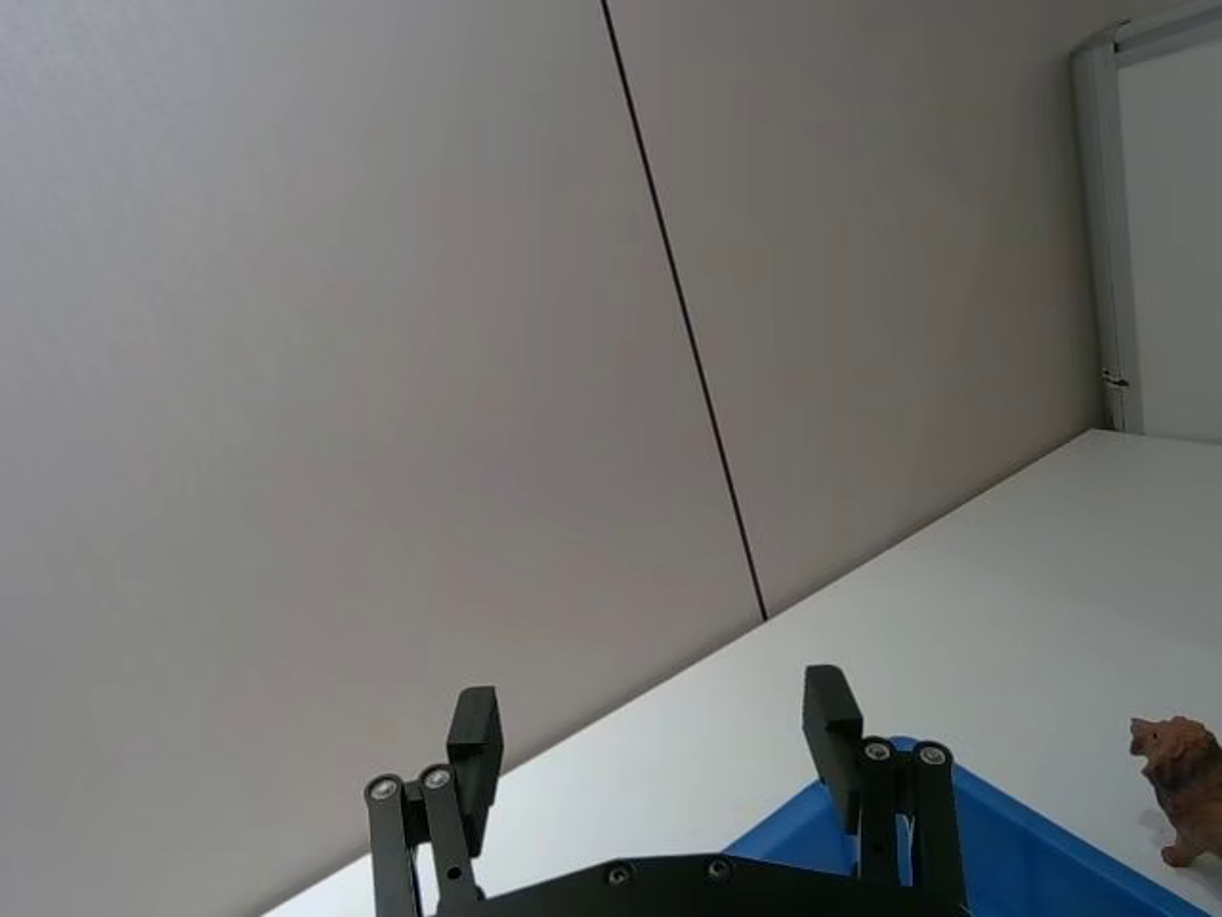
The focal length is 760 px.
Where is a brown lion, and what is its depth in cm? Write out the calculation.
Pixel: (1177, 746)
Opposite edges: (1176, 717), (1176, 866)
Size in pixels = 866 - 717 = 149 px
Physical size: about 6.7 cm
Depth = focal length * physical size / size in pixels = 760 * 6.7 / 149 = 34.2 cm
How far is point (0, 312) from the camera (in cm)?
37.3
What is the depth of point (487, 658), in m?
0.517
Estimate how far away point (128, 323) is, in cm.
39.7
